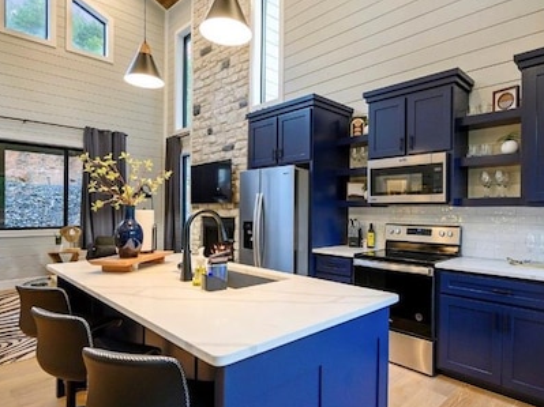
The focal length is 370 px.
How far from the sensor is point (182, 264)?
219 cm

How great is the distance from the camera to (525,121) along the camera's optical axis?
2.68 m

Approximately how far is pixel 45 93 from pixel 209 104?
2625 mm

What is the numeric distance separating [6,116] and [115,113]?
1678mm

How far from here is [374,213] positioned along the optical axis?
4067 millimetres

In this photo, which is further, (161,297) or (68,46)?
(68,46)

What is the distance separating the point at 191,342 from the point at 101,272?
5.01 feet

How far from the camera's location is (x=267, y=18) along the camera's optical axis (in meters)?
5.79

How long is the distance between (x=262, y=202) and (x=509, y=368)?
2795mm

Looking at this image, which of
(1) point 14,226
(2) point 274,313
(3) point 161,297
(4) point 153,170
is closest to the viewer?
(2) point 274,313

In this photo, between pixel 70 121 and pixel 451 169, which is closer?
pixel 451 169

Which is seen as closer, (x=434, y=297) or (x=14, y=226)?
(x=434, y=297)

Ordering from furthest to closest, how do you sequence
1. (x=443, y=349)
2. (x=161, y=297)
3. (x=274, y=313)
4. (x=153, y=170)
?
1. (x=153, y=170)
2. (x=443, y=349)
3. (x=161, y=297)
4. (x=274, y=313)

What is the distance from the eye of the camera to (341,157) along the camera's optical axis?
429cm

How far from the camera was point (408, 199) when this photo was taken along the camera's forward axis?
333cm

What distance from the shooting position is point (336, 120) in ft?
13.8

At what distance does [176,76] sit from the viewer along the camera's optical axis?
7661 millimetres

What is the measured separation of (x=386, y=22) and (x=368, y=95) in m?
0.98

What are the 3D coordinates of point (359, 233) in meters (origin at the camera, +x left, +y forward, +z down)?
(-1.01, 4.18, 0.34)

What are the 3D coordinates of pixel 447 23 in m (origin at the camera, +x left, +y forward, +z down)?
(-1.69, 3.51, -1.72)

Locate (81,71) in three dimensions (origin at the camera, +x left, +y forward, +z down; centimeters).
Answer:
(327, 678, -228)

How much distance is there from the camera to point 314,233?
12.8ft

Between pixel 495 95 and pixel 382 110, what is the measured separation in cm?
97
